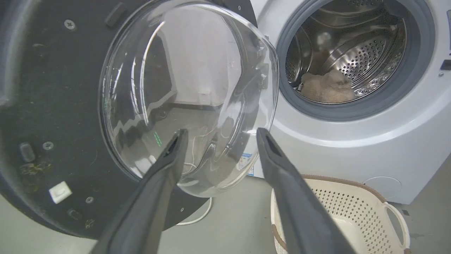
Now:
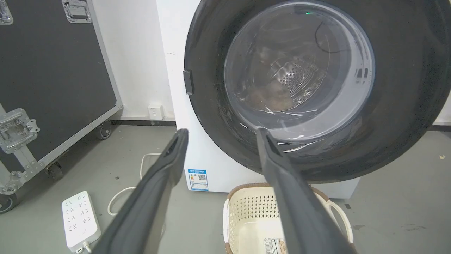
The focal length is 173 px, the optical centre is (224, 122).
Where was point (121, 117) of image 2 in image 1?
[175, 100]
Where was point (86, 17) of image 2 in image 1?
hidden
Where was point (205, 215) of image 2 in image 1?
[249, 197]
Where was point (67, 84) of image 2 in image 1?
hidden
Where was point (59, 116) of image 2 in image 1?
hidden
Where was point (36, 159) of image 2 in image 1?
hidden
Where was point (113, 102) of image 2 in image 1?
[169, 86]
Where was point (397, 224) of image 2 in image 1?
out of view
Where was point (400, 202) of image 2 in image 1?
out of view
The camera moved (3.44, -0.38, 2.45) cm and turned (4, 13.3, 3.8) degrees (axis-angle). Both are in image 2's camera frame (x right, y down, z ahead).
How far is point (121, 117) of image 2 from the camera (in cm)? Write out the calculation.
In image 1: (175, 100)
Lens distortion: small
Without the rotation = (175, 100) rotated by (-4, -13.3, -3.8) degrees = (127, 116)
Parallax in x = 127 - 121 = 6 px, too small to triangulate
Estimated depth ≈ 123.5 cm
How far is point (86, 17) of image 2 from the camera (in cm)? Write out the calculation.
In image 1: hidden, so can't triangulate
Estimated depth ≈ 85.2 cm
